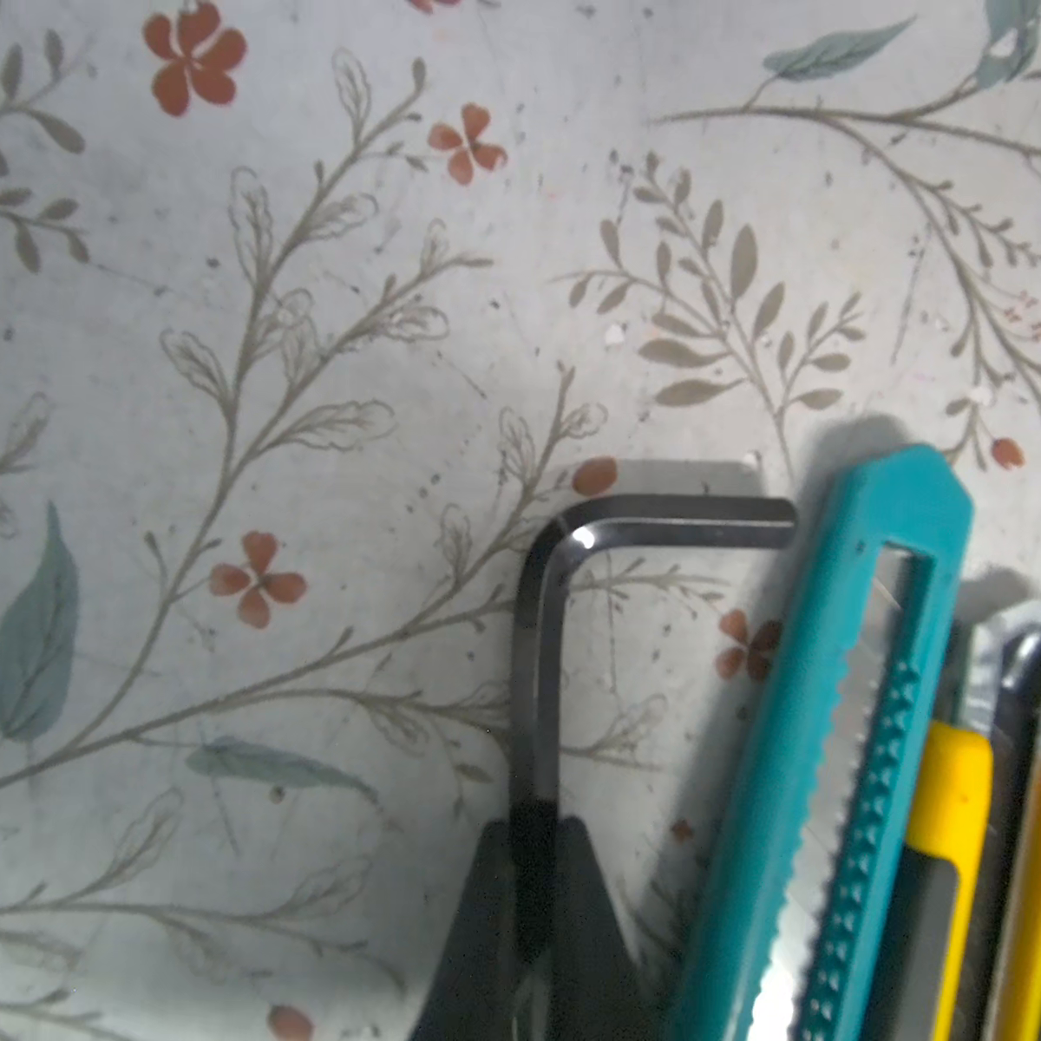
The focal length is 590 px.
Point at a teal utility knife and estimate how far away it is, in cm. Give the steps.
Pixel: (751, 991)
Edge pixels: (752, 732), (916, 772)
Size in pixels = sqrt((916 - 752)^2 + (772 - 732)^2) = 169 px
Real size: about 2.7 cm
Distance from the camera = focal length * real size / size in pixels = 590 * 2.7 / 169 = 9.4 cm
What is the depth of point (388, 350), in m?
0.097
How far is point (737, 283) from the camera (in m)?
0.102
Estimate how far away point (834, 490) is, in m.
0.098
